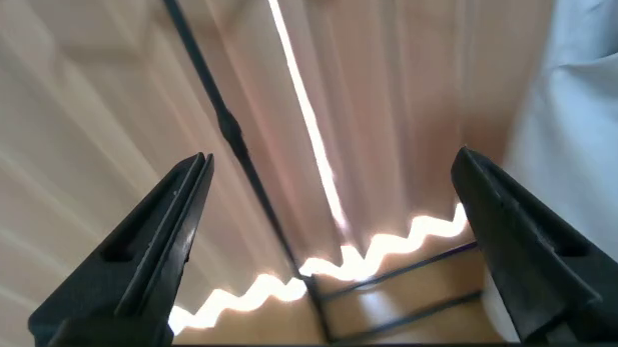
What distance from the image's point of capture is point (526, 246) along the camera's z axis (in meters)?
0.106

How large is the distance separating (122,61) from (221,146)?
25.6 centimetres

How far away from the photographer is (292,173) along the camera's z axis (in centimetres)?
91.0

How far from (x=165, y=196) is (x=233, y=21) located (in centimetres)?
60.1

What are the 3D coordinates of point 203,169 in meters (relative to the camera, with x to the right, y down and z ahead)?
(-0.047, -0.002, 0.146)

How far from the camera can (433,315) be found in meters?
1.008

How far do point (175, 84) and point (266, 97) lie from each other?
0.195 m

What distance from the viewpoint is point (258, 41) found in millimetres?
649

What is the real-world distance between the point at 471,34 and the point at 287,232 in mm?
751

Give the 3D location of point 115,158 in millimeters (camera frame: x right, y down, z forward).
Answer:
(-446, -35, 745)

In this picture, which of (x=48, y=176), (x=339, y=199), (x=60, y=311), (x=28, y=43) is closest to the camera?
(x=60, y=311)

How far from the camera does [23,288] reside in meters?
0.954

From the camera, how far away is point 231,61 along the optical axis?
2.284 ft

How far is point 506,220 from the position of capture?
0.117 meters

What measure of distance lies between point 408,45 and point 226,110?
0.454 metres

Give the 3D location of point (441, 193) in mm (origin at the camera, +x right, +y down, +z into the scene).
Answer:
(441, 66, 1093)

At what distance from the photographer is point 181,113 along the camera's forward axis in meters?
0.712

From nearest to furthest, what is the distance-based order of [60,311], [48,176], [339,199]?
[60,311]
[48,176]
[339,199]

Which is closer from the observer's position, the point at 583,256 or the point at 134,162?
the point at 583,256

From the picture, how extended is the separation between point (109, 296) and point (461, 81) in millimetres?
911

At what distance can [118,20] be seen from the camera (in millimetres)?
584

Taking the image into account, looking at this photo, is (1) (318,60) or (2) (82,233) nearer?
(1) (318,60)

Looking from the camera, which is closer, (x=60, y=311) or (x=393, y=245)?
(x=60, y=311)
